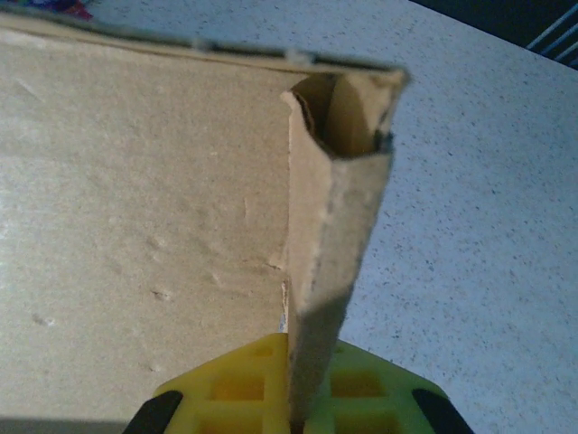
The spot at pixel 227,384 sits 2.8 in from the camera.
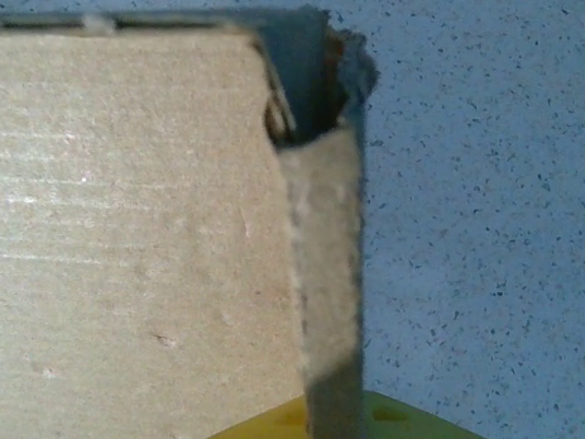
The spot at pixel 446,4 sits 11.3 in from the camera.
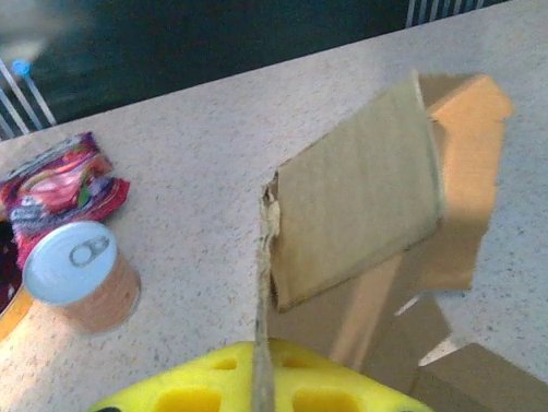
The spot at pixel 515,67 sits 20.9 in from the camera.
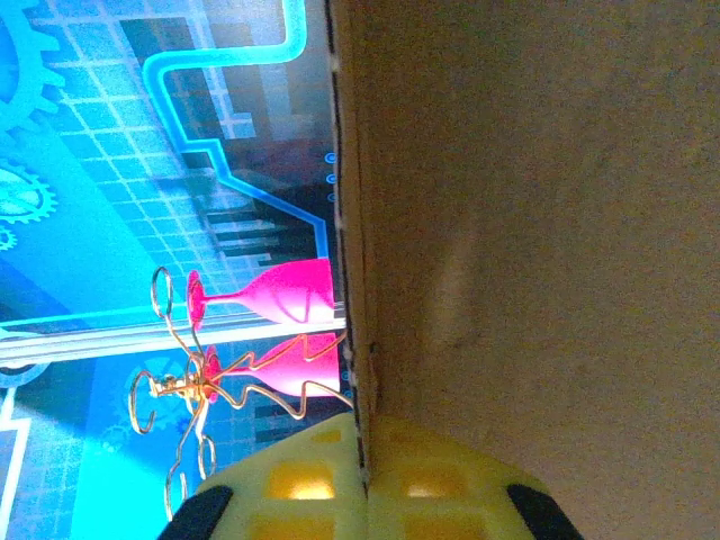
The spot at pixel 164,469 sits 29.3 in from the camera.
